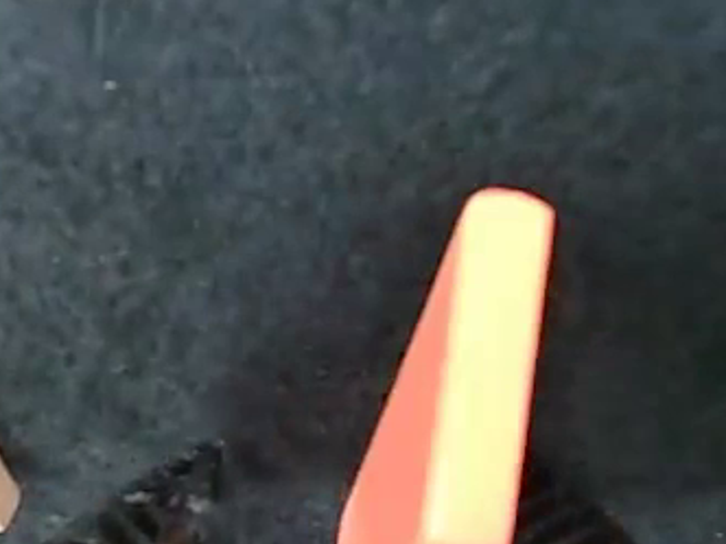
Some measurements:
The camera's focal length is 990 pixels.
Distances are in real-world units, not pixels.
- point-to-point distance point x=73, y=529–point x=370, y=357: 3.9 centimetres
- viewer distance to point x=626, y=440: 12.0 centimetres
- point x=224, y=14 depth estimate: 9.7 centimetres
